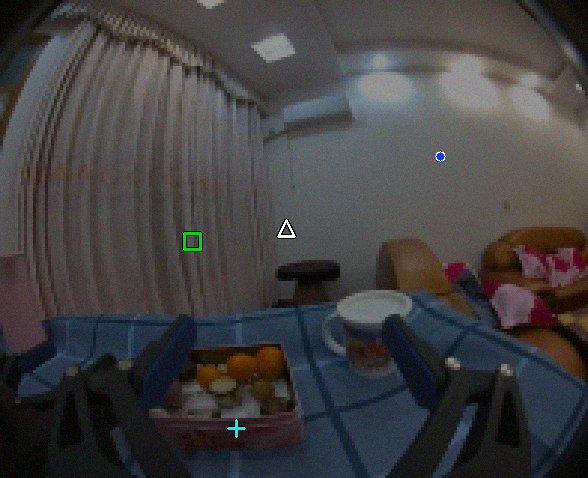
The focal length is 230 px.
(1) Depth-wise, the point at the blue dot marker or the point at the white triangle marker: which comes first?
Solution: point at the blue dot marker
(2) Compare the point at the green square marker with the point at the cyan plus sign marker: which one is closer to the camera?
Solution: point at the cyan plus sign marker
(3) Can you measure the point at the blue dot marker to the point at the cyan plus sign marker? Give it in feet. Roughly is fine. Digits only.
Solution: 9
